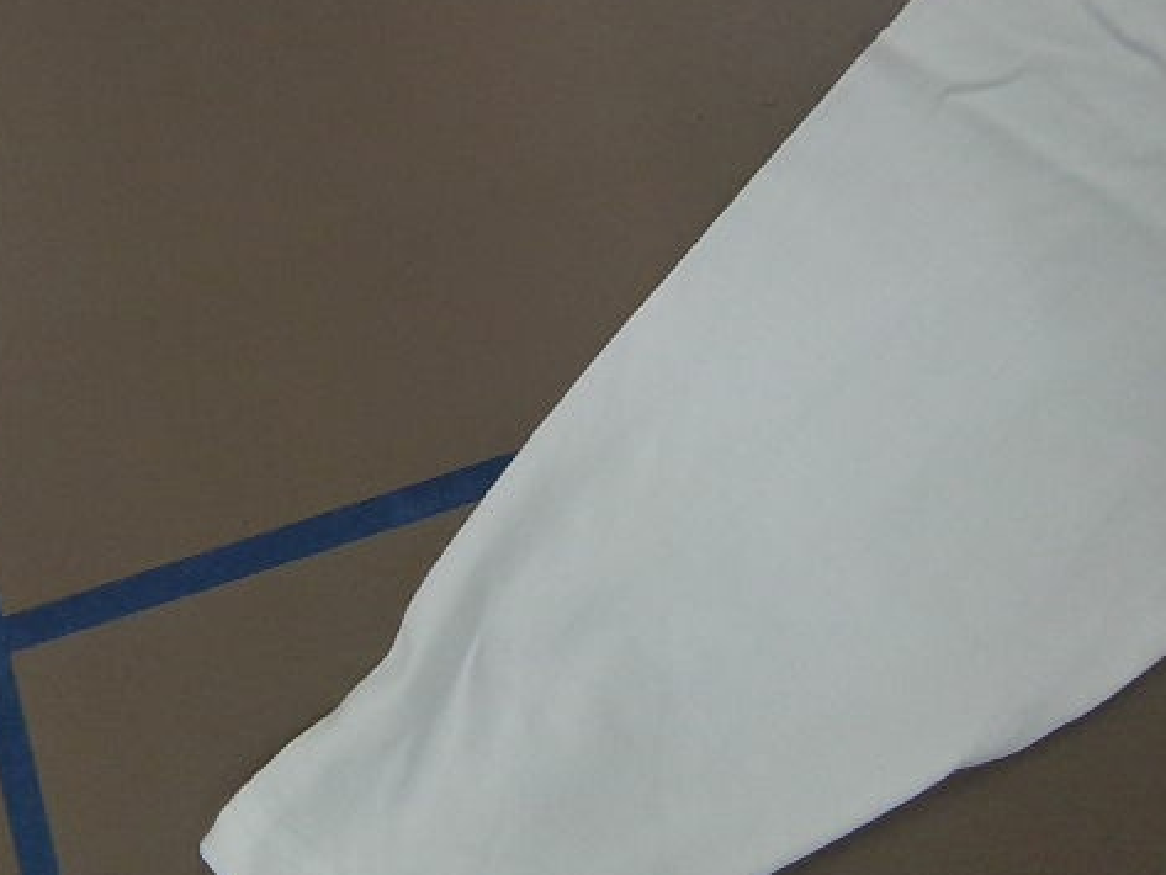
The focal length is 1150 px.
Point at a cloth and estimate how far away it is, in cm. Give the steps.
Position in the image: (905, 474)
Opposite edges: (685, 256), (1150, 665)
Size in pixels = sqrt((1150 - 685)^2 + (665 - 256)^2) = 619 px
True size: about 16.5 cm
Distance from the camera = focal length * true size / size in pixels = 1150 * 16.5 / 619 = 30.7 cm
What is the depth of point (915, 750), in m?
0.298
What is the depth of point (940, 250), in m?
0.331
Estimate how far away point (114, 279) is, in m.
0.335
